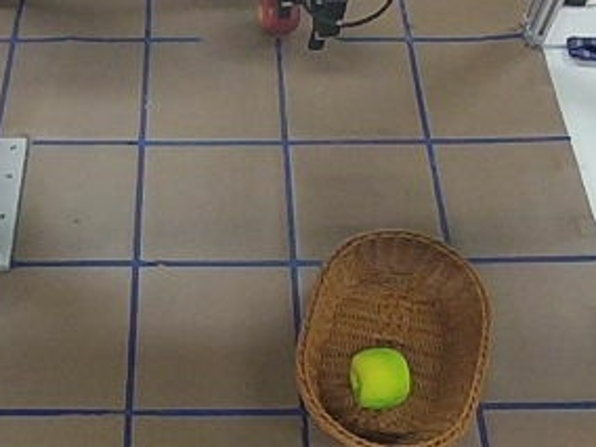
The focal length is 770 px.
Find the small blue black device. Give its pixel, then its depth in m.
(578, 47), 1.496 m
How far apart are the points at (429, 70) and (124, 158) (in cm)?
57.4
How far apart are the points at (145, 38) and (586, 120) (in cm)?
83.0
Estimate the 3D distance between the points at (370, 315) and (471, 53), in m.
0.600
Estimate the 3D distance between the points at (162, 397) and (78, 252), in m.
0.273
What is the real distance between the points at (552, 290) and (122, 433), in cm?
67.0
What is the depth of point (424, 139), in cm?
130.1
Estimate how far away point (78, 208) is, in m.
1.235
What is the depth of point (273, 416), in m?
1.059
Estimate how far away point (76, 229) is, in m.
1.218
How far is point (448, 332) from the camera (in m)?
1.096
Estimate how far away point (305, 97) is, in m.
1.350
